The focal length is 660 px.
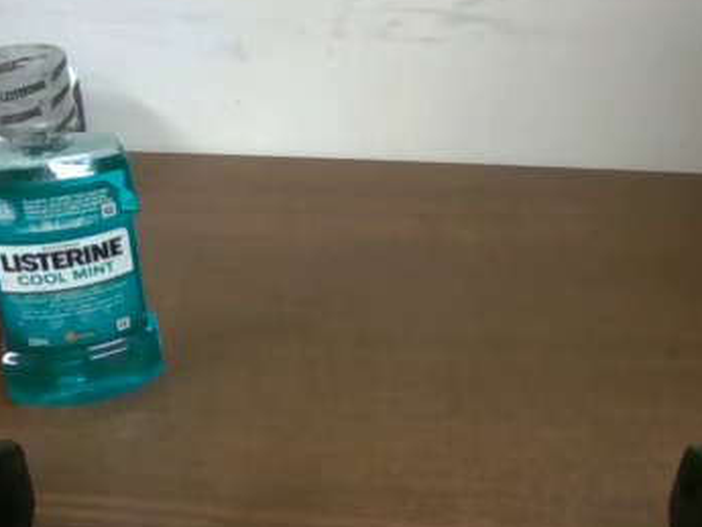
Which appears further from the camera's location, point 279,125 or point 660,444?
point 279,125

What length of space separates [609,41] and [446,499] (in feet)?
1.461

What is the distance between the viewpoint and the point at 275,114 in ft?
2.003

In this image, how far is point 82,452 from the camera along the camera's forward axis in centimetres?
31.4

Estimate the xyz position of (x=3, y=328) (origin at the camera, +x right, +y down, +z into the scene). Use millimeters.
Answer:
(-167, 31, 316)

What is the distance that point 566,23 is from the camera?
56.3 cm

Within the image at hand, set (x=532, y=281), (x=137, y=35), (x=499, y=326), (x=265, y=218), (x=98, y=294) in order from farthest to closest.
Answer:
(x=137, y=35), (x=265, y=218), (x=532, y=281), (x=499, y=326), (x=98, y=294)

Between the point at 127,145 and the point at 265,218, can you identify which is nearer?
the point at 265,218

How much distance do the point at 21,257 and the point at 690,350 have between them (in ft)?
1.221

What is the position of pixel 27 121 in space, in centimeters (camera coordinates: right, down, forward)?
(-13.4, -5.9, 27.0)

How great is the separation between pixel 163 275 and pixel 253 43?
24.2 centimetres

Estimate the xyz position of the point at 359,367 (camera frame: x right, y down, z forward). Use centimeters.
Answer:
(0.5, 5.8, 37.5)

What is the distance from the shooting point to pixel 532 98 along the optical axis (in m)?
0.601

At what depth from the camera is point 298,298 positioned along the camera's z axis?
1.411ft

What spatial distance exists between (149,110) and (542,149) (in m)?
0.373

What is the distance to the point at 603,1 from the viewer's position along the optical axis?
1.815ft

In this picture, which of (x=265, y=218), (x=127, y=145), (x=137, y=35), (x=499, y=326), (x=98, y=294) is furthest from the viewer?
(x=127, y=145)

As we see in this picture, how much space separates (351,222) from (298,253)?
0.063 meters

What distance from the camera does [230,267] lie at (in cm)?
45.8

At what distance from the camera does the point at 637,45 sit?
22.60 inches

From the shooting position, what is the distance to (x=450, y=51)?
57.8 centimetres

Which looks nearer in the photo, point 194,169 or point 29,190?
point 29,190

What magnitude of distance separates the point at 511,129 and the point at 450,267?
0.689 ft
